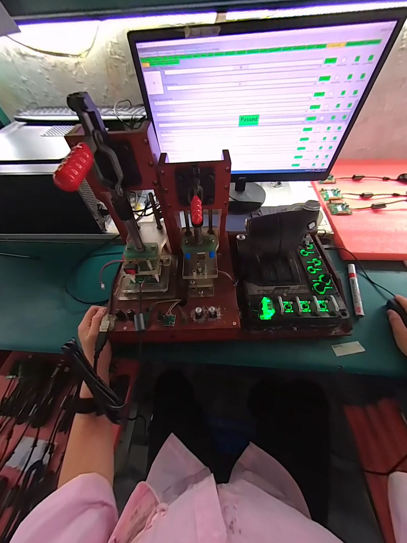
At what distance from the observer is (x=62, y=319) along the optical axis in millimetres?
470

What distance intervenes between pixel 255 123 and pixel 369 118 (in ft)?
1.595

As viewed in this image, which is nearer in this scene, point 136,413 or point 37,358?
point 37,358

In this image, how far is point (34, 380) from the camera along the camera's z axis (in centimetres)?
54.6

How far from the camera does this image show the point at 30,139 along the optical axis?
2.064 ft

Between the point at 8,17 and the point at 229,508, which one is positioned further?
the point at 8,17

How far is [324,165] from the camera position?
1.750 ft

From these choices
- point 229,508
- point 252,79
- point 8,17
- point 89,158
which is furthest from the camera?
point 252,79

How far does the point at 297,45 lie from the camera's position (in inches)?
14.56

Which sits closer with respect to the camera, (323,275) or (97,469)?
(97,469)

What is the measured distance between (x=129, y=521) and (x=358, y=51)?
0.840 m

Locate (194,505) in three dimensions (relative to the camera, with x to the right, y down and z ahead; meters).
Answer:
(-0.010, 0.267, 0.218)

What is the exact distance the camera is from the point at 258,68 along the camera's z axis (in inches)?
15.66

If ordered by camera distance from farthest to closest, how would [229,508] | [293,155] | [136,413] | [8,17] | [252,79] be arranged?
[136,413], [293,155], [252,79], [8,17], [229,508]

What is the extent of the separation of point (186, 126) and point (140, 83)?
0.411ft

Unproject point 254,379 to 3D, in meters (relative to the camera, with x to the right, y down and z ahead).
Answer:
(0.184, 0.389, 0.692)

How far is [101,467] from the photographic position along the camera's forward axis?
304mm

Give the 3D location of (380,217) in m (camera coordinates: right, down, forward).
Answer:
(0.508, -0.156, 0.548)

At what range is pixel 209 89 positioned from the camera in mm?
430

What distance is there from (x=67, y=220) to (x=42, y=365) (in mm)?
457

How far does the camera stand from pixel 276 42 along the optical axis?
0.370 meters

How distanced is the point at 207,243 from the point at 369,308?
15.21 inches

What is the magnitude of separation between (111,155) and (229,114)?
1.248 feet
